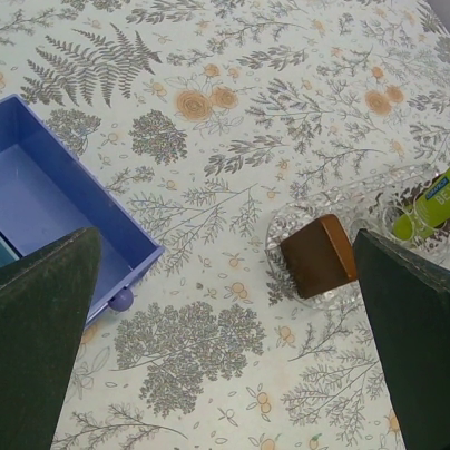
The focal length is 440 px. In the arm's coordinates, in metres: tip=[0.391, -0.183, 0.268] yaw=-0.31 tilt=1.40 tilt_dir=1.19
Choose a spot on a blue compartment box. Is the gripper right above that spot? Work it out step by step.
Blue compartment box: at (29, 185)
Spot straight below the gripper: (120, 349)
Gap right in the image ≈ -0.095 m
Gap up in the image ≈ 0.125 m
Image right, in the arm's axes = (cos(yaw), sin(yaw)) = (cos(-0.31), sin(-0.31)) = (0.952, -0.305)
Image up, in the arm's axes = (-sin(yaw), cos(yaw)) = (0.305, 0.952)
Move = gap right × image right + gap up × image up = -0.095 × (0.952, -0.305) + 0.125 × (0.305, 0.952) = (-0.052, 0.148) m
Goal = tip + move = (0.391, -0.183) + (-0.052, 0.148) = (0.339, -0.035) m
Length of the move = √((-0.052)² + 0.148²) = 0.157 m
Lined up (within 0.02 m)? 0.157 ≥ 0.02, so no
